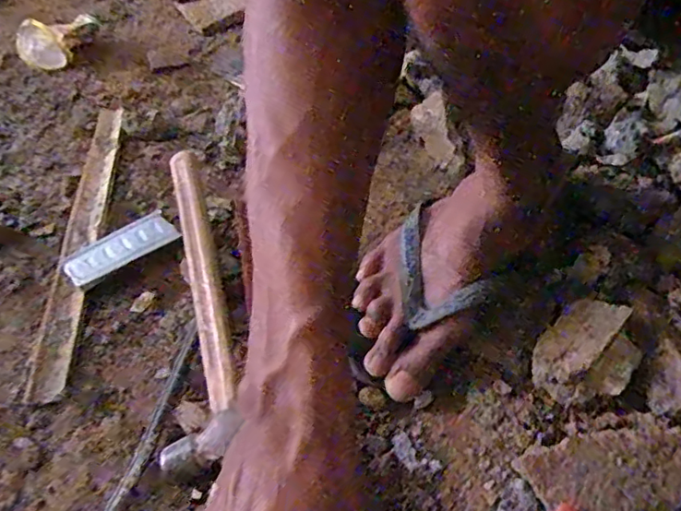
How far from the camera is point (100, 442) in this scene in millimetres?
419

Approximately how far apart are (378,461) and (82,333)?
0.261m

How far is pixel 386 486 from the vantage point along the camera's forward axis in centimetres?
38.5

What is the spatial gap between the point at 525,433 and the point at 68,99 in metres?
0.630

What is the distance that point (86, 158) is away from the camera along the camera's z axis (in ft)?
2.026

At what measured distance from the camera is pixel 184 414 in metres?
0.415

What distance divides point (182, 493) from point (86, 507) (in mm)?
66

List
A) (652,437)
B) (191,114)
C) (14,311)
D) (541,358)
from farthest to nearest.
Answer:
(191,114) → (14,311) → (541,358) → (652,437)

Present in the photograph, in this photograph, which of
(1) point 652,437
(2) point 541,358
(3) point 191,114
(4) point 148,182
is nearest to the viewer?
(1) point 652,437

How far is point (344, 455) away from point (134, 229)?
0.915 ft

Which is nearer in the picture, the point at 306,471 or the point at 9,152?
the point at 306,471

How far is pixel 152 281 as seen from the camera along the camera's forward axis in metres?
0.502

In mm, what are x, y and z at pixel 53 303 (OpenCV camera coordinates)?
(-246, 41, 494)

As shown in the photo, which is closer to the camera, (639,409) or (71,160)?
(639,409)

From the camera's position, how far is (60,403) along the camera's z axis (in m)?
0.436

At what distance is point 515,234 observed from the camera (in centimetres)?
43.6

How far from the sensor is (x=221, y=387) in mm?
405

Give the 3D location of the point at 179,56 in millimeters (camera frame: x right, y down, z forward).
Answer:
(-210, -259, 751)

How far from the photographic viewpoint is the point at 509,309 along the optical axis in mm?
440

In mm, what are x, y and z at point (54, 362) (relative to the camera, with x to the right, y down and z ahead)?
(-225, 85, 455)

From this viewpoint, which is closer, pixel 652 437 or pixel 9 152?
pixel 652 437

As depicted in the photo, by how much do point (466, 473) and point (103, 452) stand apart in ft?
0.836

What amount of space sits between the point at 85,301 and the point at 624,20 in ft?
1.515
